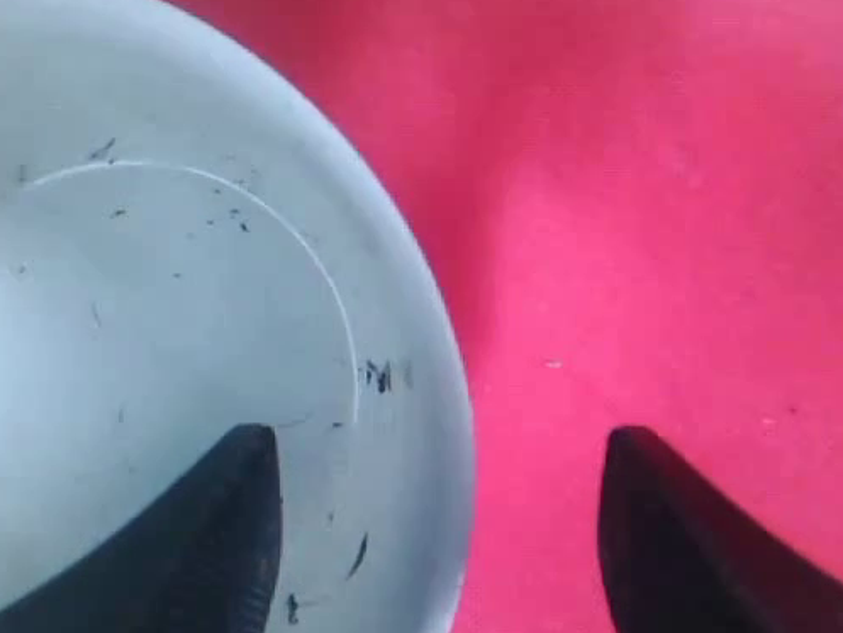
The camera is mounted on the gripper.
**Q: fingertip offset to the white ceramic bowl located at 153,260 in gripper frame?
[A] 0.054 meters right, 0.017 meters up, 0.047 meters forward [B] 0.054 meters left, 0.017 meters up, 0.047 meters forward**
[B]

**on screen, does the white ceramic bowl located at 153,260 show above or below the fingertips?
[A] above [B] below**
[A]

